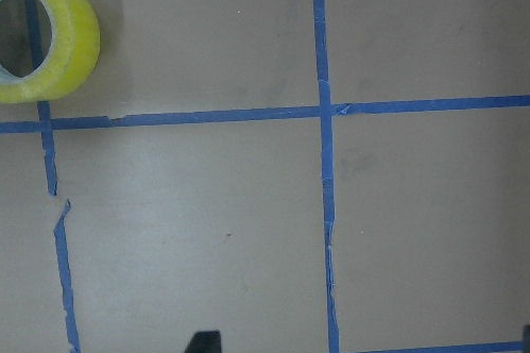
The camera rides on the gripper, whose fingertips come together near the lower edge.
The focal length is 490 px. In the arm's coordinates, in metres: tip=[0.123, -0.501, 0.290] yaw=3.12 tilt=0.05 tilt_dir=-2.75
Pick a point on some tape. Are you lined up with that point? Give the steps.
Tape: at (71, 56)
Spot straight below the gripper: (331, 194)
Gap right in the image ≈ -0.199 m
Gap up in the image ≈ 0.122 m
Image right, in the arm's axes = (cos(yaw), sin(yaw)) = (cos(3.12), sin(3.12)) = (-1.000, 0.022)
Image up, in the arm's axes = (-sin(yaw), cos(yaw)) = (-0.022, -1.000)
Move = gap right × image right + gap up × image up = -0.199 × (-1.000, 0.022) + 0.122 × (-0.022, -1.000) = (0.196, -0.126) m
New position = tip + move = (0.123, -0.501) + (0.196, -0.126) = (0.319, -0.627) m
Length of the move = √(0.196² + (-0.126)²) = 0.233 m
Lined up (within 0.02 m)? 0.233 ≥ 0.02, so no
